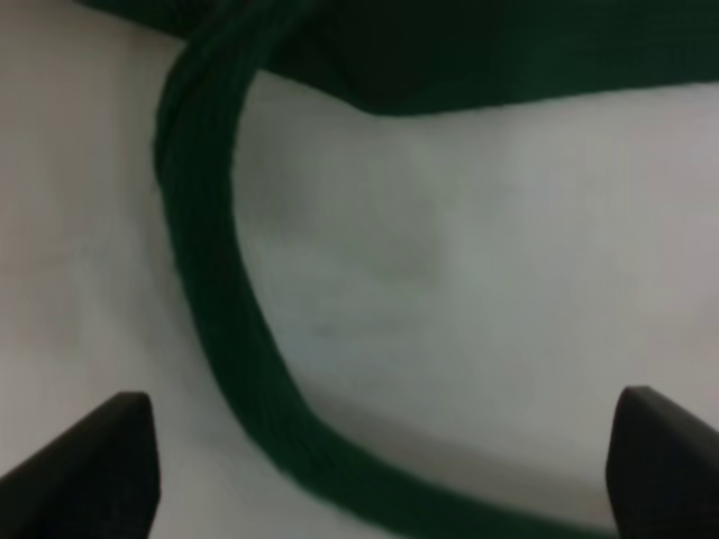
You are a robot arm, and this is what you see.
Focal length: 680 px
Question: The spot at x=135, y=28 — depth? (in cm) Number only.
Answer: 13.2

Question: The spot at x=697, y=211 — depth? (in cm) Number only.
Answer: 15.7

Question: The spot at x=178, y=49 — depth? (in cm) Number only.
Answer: 13.4

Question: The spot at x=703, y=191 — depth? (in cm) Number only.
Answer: 15.6

